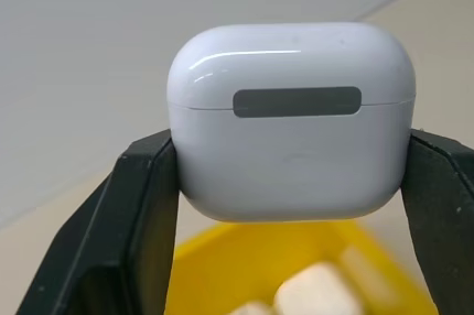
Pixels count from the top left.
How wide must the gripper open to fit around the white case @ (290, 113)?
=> Around 4.9 centimetres, I'd say.
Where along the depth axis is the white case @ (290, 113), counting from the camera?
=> Maybe 8.4 centimetres.
